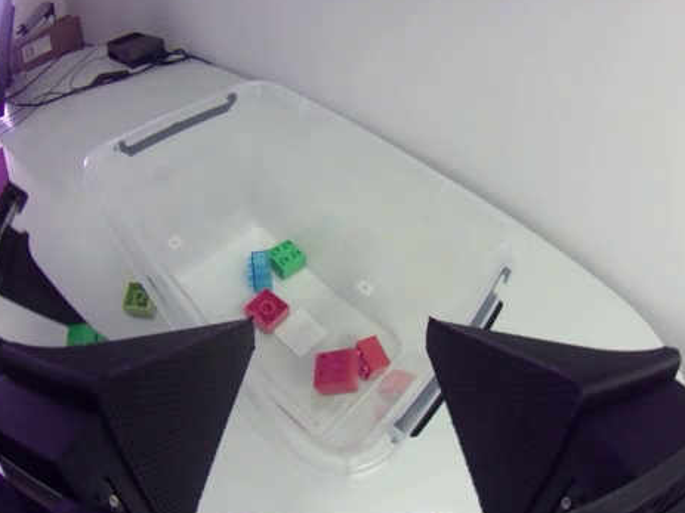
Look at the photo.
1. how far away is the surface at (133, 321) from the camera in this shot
~12.0 inches
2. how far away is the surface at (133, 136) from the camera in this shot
~8.7 inches
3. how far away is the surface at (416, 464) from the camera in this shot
~10.2 inches
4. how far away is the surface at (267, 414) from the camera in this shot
~4.7 inches
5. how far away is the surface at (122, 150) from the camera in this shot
~8.6 inches
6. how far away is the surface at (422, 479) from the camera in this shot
~9.9 inches
